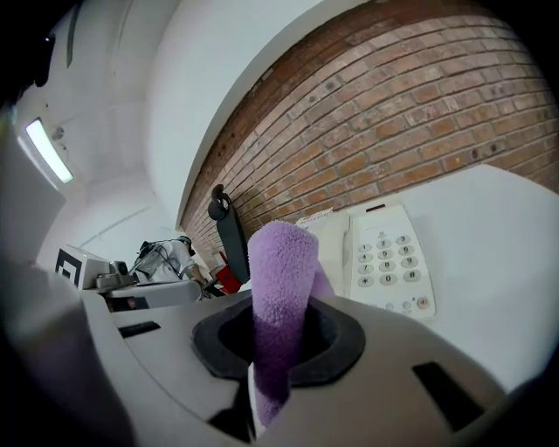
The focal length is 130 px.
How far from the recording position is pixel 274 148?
0.57 m

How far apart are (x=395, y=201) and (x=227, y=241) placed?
897 mm

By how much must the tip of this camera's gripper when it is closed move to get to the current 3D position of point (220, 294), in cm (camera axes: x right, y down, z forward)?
(-49.2, 54.2, 84.9)

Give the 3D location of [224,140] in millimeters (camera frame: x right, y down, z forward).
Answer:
(-360, -520, 719)

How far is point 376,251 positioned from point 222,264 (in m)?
2.00

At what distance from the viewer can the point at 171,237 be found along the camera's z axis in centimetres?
239.3

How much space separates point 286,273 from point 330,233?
182 millimetres

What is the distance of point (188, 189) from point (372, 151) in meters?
1.46

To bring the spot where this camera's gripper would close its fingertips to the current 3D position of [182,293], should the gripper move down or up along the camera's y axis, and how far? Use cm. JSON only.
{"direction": "down", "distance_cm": 2.3}

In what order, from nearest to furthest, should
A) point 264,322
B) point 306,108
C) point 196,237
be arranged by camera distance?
point 264,322 < point 306,108 < point 196,237

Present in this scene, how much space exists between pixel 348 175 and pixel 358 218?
0.998 feet

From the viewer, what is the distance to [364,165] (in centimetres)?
41.1

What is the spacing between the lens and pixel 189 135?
656 mm

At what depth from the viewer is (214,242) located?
156.9 centimetres

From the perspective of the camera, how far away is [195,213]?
1.53 metres

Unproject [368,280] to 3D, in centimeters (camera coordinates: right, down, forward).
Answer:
(11.0, 7.3, 14.1)

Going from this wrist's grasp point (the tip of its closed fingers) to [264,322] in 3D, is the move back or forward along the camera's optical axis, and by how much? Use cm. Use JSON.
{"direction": "back", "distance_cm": 4.6}

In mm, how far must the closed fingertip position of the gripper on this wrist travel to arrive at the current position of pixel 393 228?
198

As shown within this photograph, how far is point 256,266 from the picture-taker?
0.07m

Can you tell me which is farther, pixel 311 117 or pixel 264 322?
pixel 311 117

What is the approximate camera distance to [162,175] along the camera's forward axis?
1.31m

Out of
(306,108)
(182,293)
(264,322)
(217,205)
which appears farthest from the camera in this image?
(217,205)

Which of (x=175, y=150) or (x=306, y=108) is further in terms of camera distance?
(x=175, y=150)

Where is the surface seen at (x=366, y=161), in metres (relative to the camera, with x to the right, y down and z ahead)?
(0.308, -0.223, 0.401)

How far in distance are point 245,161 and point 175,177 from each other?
36.14 inches

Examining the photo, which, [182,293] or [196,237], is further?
[196,237]

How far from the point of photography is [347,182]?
47.4 cm
